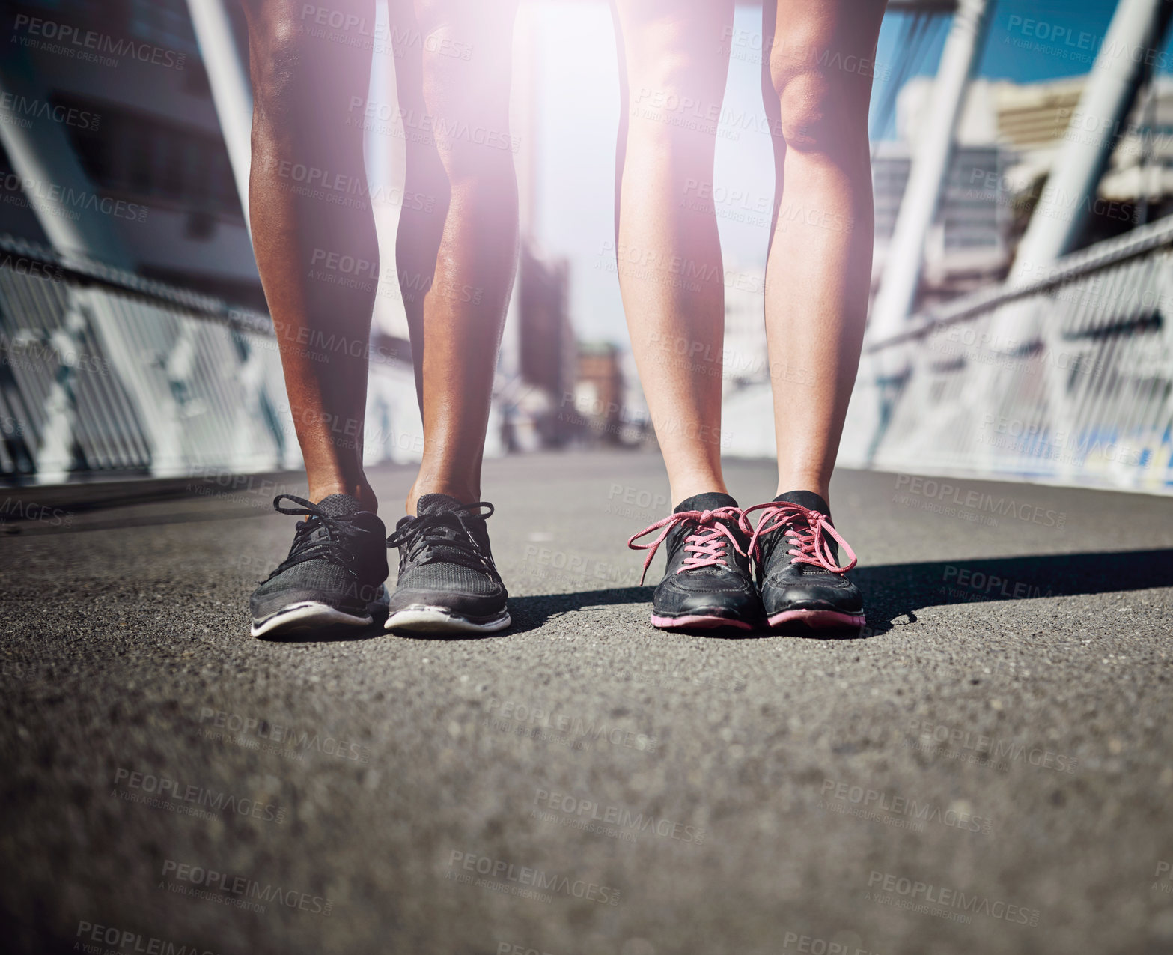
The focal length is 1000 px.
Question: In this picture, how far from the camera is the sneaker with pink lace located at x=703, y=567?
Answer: Approx. 78.5 cm.

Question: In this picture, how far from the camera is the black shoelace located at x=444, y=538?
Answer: Approx. 81.5 cm.

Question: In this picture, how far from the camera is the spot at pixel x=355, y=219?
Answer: Approx. 88.3 cm.

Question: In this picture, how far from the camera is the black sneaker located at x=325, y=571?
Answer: Approx. 78.2 cm.

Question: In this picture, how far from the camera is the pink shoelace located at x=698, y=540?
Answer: Approx. 80.8 cm.

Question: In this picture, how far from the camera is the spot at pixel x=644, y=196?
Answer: Approx. 88.2 cm.

